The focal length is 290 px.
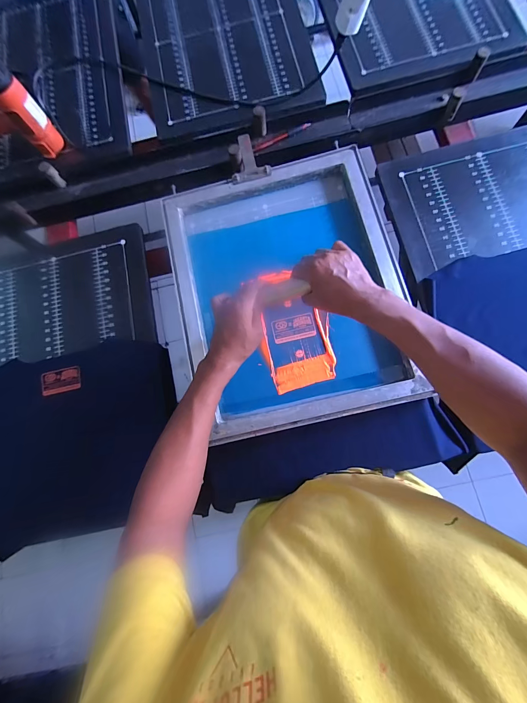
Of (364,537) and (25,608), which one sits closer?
(364,537)

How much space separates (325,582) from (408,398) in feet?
1.096

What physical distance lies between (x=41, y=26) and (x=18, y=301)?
0.745 metres

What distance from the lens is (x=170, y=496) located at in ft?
1.129

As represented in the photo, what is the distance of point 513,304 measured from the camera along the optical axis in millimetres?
549

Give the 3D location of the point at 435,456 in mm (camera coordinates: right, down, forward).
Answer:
(290, 178, 491)

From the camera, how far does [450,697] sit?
0.148 m

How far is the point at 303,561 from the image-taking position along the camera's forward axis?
27.8 centimetres

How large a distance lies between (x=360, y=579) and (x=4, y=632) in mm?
1849

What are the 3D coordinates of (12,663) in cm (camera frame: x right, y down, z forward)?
(-106.3, 132.2, 121.6)

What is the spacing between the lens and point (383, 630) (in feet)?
0.633

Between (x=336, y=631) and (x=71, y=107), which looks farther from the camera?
(x=71, y=107)

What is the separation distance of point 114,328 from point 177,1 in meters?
0.837

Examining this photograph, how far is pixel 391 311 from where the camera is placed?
1.172 ft

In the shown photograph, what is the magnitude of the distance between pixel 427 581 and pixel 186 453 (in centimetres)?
26.9

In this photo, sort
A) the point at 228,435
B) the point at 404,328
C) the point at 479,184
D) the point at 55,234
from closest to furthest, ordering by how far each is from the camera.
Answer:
the point at 404,328 → the point at 228,435 → the point at 479,184 → the point at 55,234

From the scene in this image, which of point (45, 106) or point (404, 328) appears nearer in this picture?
point (404, 328)

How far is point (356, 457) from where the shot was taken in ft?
1.729

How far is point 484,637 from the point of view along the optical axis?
0.549ft

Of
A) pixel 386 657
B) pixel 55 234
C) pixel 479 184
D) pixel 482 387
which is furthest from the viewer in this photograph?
pixel 55 234

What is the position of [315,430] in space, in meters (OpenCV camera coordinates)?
(0.100, 0.154, 0.560)

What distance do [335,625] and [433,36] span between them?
105.8cm

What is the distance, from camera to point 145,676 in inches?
8.33
